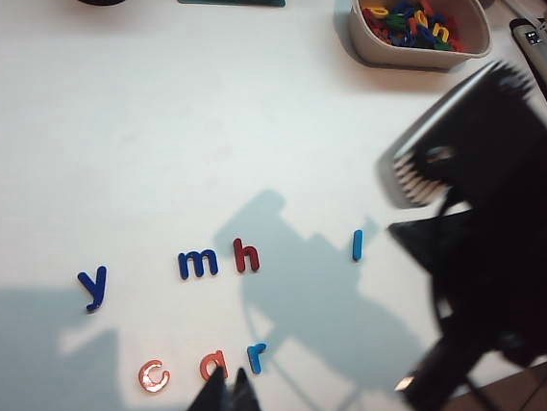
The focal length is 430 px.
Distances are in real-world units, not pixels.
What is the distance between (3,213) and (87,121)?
10.9 centimetres

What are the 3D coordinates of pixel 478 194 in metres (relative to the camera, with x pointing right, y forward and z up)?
(0.076, 0.162, 0.004)

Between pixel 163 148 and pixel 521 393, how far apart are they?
118.5cm

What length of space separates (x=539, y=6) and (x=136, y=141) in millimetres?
663

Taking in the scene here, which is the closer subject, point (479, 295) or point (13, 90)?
point (479, 295)

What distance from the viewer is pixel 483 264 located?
7.65 inches

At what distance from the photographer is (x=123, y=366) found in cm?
35.2

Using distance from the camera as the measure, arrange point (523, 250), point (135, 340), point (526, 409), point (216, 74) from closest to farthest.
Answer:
point (523, 250), point (135, 340), point (216, 74), point (526, 409)

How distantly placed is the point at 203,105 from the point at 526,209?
1.133 feet

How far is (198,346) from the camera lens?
37.4 centimetres

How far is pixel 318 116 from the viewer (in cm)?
49.4

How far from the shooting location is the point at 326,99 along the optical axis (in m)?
0.505

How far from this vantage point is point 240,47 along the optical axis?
1.619 feet

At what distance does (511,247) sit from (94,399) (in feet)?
1.031

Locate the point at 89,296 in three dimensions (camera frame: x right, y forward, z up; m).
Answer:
(-0.152, 0.362, -0.076)

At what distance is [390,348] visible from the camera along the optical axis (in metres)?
0.424

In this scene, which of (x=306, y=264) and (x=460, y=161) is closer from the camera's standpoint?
(x=460, y=161)

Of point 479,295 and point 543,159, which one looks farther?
point 479,295

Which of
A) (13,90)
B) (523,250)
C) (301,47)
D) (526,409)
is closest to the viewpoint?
(523,250)

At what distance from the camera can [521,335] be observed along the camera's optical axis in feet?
0.616

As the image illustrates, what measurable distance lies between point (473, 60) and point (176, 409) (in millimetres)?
565

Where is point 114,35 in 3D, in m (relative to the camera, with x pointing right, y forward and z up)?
(-0.163, 0.452, 0.175)

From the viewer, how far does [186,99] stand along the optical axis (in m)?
0.451
